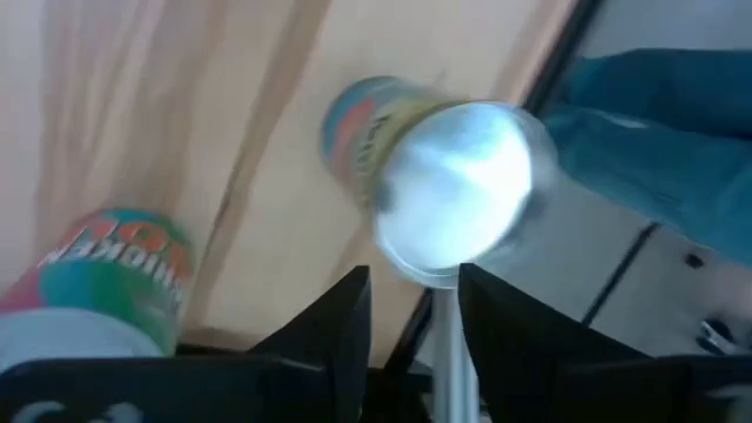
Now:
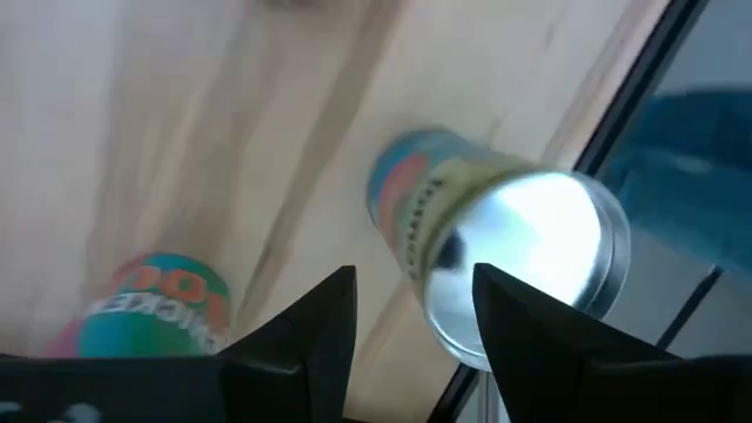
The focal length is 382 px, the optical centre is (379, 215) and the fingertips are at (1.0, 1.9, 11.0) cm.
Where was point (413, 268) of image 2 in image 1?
[366, 198]
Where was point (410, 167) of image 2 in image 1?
[359, 110]
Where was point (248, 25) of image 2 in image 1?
out of view
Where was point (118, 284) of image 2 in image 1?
[73, 237]
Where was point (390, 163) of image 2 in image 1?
[342, 109]
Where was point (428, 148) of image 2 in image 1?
[374, 92]
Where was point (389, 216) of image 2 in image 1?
[342, 155]
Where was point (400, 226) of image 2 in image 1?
[351, 162]
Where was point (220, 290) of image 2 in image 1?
[181, 239]
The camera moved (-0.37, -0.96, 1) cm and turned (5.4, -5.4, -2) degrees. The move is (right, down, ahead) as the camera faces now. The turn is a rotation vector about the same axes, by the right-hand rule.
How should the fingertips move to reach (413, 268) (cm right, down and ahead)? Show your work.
In image 1: (366, 198)
Lens distortion: small
With the camera's turn undone = (366, 198) rotated by (-5.4, 5.4, 2) degrees = (402, 234)
Shift in y = 234 - 268 = -34 px
Pixels from centre = 234 - 215 = 19 px
Depth = (focal length · move down - pixels from centre · move ahead) / shift = (382 · (-0.96) - 19 · 1) / (-34) = (-366.72 - 19) / (-34) = -385.72 / (-34) = 11.3 cm
Right of the camera = (x - centre x) · depth / focal length = (413 - 379) · 11.3 / 382 = 1.0 cm
Down from the camera = (y - centre y) · depth / focal length = (268 - 215) · 11.3 / 382 = 1.6 cm
From the fingertips = (right, down, depth) - fingertips = (1.0, 1.6, 11.3) - (1.0, 1.9, 11.0) = (0.0, -0.3, 0.3) cm
Would the fingertips close on that exact spot? maybe
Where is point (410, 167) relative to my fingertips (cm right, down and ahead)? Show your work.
In image 1: (359, 110)
Lens distortion: small
With the camera's turn undone = (359, 110) rotated by (-5.4, 5.4, 2) degrees = (398, 148)
Shift in y = 148 - 167 = -19 px
Pixels from centre = 148 - 215 = -67 px
Depth = (focal length · move down - pixels from centre · move ahead) / shift = (382 · (-0.96) - (-67) · 1) / (-19) = (-366.72 - (-67)) / (-19) = -299.72 / (-19) = 15.8 cm
Right of the camera = (x - centre x) · depth / focal length = (410 - 379) · 15.8 / 382 = 1.3 cm
Down from the camera = (y - centre y) · depth / focal length = (167 - 215) · 15.8 / 382 = -2.0 cm
From the fingertips = (right, down, depth) - fingertips = (1.3, -2.0, 15.8) - (1.0, 1.9, 11.0) = (0.3, -3.9, 4.8) cm
Would the fingertips close on that exact spot? no
